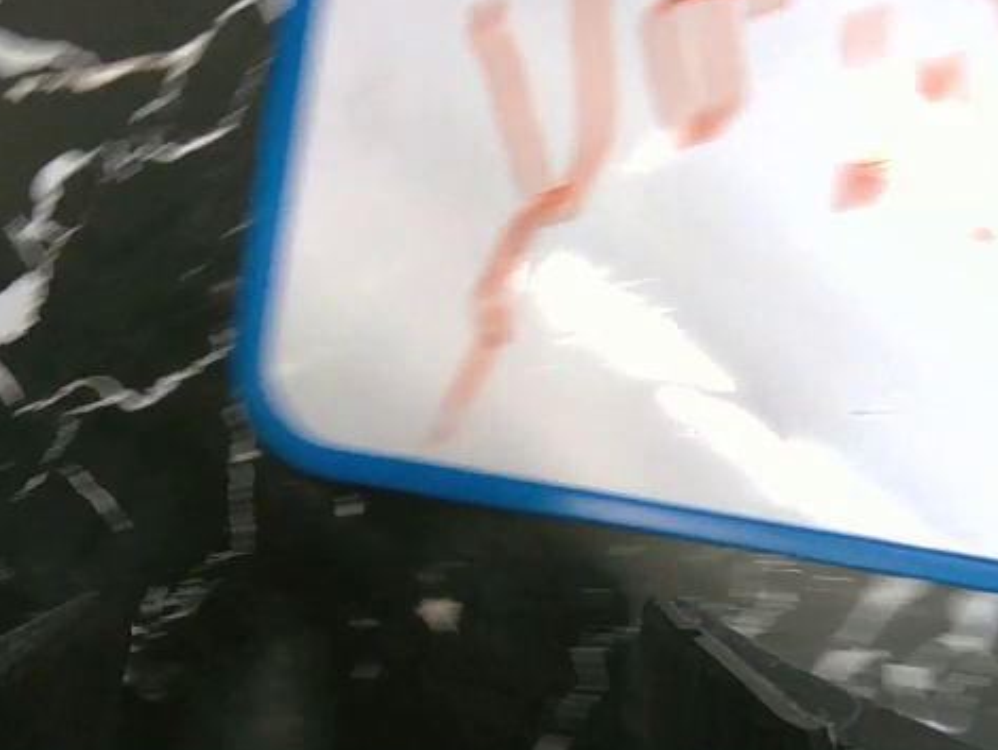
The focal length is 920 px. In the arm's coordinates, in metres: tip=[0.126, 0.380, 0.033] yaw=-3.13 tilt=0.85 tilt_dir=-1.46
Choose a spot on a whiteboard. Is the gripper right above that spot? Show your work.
Whiteboard: at (818, 275)
Going straight down, the gripper lands at: (394, 600)
Gap right in the image ≈ 0.075 m
Gap up in the image ≈ 0.056 m
Image right, in the arm's axes = (cos(yaw), sin(yaw)) = (cos(-3.13), sin(-3.13)) = (-1.000, -0.012)
Image up, in the arm's axes = (-sin(yaw), cos(yaw)) = (0.012, -1.000)
Move = gap right × image right + gap up × image up = 0.075 × (-1.000, -0.012) + 0.056 × (0.012, -1.000) = (-0.074, -0.057) m
Goal = tip + move = (0.126, 0.380) + (-0.074, -0.057) = (0.052, 0.323) m
Length of the move = √((-0.074)² + (-0.057)²) = 0.093 m
Lined up (within 0.02 m)? 0.093 ≥ 0.02, so no
